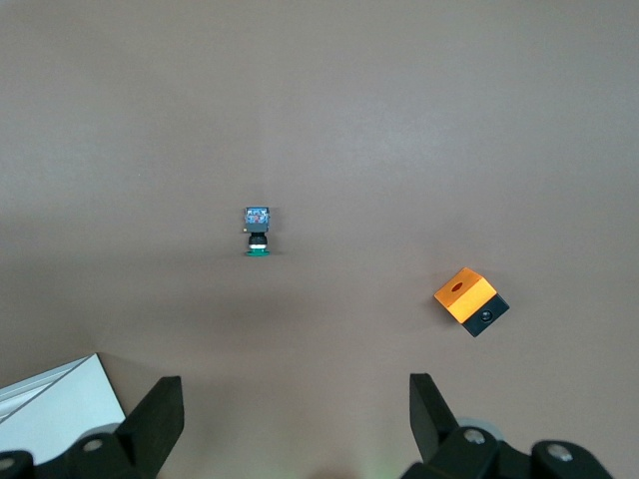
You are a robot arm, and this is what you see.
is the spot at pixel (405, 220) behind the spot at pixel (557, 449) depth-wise yes
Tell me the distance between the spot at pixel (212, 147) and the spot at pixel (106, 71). about 20.0 centimeters
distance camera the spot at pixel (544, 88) about 59.8 centimeters
